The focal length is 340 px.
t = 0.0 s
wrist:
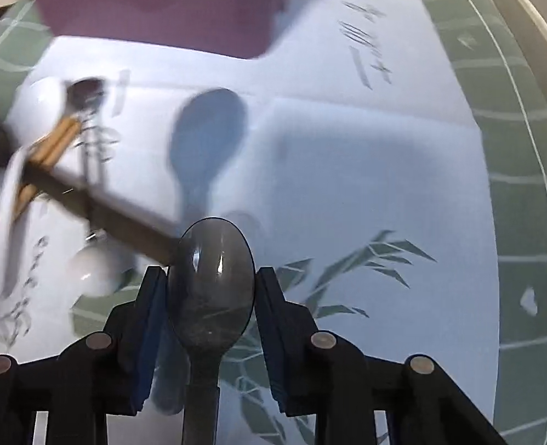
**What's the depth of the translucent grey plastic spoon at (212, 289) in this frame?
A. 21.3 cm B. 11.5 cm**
B. 11.5 cm

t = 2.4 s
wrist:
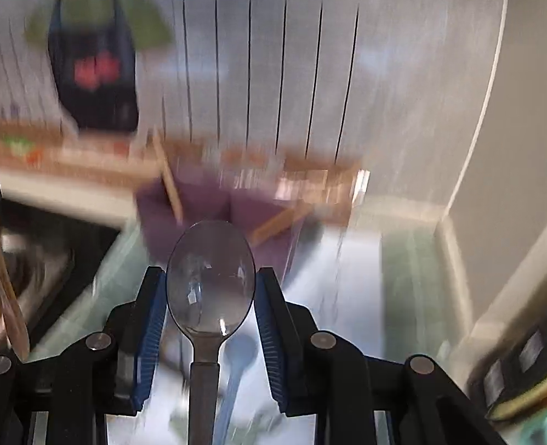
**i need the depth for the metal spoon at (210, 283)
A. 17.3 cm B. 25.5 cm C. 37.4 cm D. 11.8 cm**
D. 11.8 cm

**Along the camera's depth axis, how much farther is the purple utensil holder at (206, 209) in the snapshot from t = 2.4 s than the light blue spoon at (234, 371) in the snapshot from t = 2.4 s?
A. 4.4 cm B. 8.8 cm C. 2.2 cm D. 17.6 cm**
B. 8.8 cm

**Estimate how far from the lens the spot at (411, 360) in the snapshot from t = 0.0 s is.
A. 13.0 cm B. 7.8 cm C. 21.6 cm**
B. 7.8 cm

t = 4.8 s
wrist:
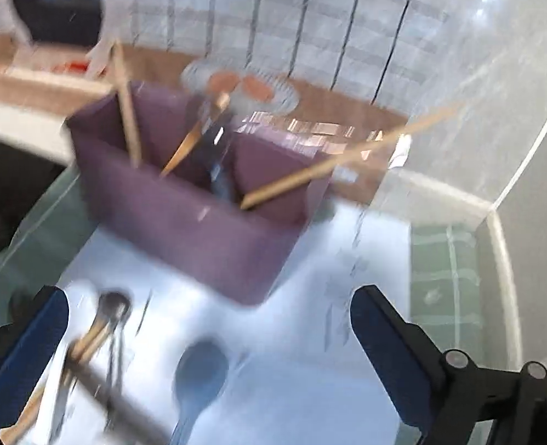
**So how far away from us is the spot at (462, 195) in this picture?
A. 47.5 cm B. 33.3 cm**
B. 33.3 cm

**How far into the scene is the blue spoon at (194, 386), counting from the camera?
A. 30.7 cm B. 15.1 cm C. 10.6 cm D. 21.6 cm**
D. 21.6 cm

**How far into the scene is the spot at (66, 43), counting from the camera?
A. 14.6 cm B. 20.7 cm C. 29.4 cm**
C. 29.4 cm

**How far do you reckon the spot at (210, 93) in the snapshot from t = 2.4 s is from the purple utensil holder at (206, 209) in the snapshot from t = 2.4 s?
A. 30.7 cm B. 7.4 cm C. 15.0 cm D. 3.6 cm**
C. 15.0 cm

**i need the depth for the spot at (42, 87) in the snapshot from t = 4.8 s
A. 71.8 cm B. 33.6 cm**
B. 33.6 cm

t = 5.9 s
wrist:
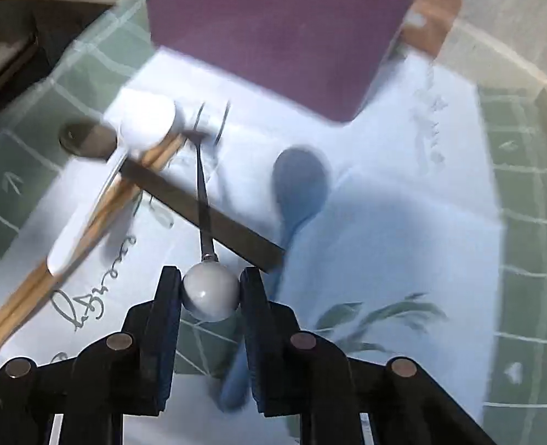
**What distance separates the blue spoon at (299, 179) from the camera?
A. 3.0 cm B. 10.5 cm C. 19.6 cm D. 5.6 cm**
C. 19.6 cm

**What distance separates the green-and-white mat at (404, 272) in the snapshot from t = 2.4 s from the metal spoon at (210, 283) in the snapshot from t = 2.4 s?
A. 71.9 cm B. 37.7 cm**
B. 37.7 cm

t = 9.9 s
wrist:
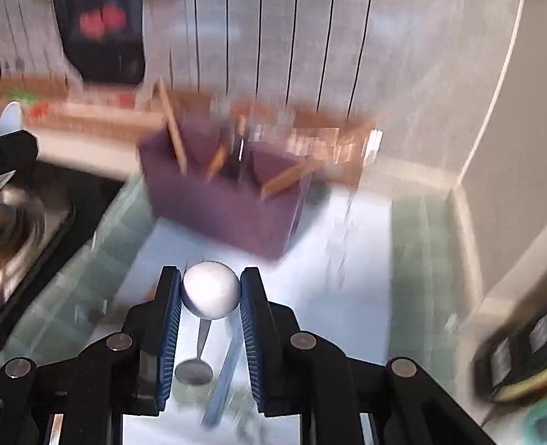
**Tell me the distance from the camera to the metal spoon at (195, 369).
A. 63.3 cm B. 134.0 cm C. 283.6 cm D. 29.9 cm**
D. 29.9 cm

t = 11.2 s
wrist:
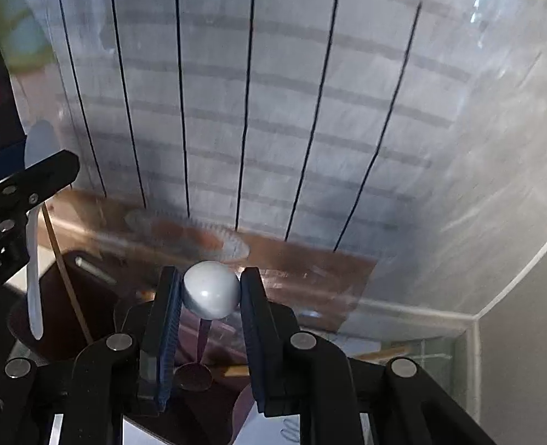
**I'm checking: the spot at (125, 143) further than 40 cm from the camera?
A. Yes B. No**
B. No

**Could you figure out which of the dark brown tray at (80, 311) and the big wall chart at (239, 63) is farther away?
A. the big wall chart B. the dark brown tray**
B. the dark brown tray

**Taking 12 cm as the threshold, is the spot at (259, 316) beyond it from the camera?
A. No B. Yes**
A. No

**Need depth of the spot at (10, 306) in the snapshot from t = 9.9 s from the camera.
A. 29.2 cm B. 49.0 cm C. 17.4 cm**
A. 29.2 cm

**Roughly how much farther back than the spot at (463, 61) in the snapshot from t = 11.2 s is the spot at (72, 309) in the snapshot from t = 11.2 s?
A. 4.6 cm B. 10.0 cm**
B. 10.0 cm

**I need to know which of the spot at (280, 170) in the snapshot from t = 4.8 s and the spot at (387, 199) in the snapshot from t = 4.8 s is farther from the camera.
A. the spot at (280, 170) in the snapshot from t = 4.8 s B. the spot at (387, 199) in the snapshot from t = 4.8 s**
B. the spot at (387, 199) in the snapshot from t = 4.8 s

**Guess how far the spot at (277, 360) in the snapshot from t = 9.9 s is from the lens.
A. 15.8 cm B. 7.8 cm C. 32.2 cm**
B. 7.8 cm

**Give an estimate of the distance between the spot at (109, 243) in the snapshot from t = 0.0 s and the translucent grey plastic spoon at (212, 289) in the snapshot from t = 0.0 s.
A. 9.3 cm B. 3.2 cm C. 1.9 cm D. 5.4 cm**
D. 5.4 cm

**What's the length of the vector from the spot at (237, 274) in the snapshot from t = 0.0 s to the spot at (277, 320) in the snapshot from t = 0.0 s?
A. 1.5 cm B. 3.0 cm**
B. 3.0 cm

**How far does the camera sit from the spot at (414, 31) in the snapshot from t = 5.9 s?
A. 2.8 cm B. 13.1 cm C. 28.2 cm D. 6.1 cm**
C. 28.2 cm

